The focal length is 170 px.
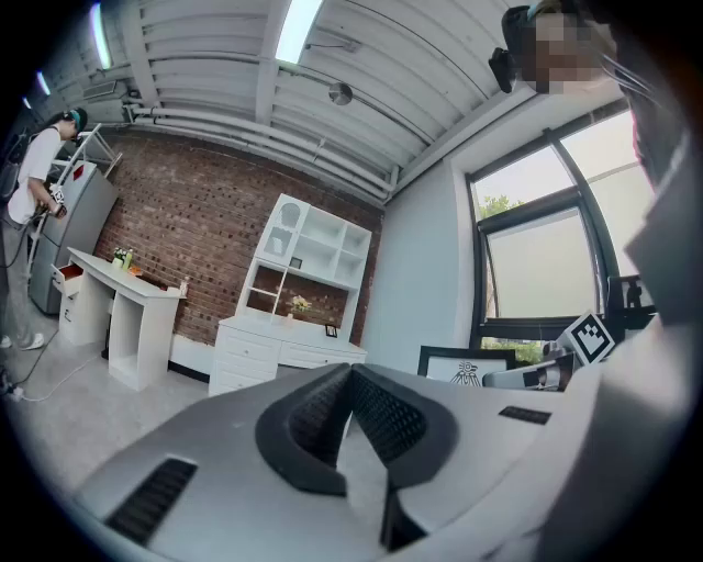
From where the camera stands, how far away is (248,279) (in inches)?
47.46

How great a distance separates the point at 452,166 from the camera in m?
1.295

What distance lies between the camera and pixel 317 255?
67.31 inches

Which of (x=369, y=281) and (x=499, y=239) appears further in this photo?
(x=369, y=281)

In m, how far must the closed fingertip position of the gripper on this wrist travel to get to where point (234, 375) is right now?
1.103

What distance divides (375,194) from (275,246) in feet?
4.796

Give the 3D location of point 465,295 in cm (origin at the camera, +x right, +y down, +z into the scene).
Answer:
(81.2, 12.6, 103.0)

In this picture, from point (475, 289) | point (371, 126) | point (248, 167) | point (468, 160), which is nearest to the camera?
point (475, 289)

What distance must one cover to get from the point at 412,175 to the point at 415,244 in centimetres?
95.7

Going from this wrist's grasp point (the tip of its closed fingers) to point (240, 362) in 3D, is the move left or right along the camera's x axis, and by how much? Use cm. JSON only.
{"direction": "left", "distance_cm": 65.7}

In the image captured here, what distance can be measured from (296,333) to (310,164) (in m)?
1.850

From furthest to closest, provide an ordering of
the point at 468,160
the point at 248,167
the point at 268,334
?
the point at 248,167
the point at 468,160
the point at 268,334

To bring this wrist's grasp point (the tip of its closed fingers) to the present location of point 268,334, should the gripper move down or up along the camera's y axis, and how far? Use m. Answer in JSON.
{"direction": "down", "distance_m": 0.301}

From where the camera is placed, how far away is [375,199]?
2.055m

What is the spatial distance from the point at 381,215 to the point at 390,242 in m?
0.555

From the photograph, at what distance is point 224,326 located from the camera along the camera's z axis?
808mm

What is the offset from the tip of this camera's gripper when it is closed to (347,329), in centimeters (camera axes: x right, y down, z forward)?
(-3.1, 44.6, 144.0)

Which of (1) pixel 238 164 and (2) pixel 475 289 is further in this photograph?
(1) pixel 238 164

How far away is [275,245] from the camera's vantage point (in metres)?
1.319

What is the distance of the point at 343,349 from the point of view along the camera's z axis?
1.124 meters

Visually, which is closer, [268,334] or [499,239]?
[268,334]

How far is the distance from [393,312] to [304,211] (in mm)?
1278

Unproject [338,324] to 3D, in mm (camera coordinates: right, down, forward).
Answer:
(-124, 515, 1794)

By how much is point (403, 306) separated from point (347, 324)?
1.840 feet

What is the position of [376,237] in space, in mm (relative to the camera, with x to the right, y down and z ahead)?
(351, -543, 2174)

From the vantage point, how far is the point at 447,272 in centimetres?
112.8

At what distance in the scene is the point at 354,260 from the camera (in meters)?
1.762
